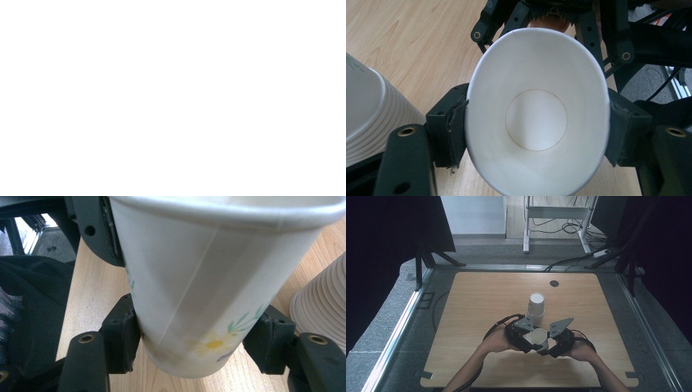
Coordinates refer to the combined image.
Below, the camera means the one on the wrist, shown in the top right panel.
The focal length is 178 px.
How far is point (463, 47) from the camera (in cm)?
29.6
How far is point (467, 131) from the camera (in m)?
0.08
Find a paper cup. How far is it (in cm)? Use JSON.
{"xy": [538, 118], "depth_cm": 10.5}
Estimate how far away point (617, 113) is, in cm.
7.3
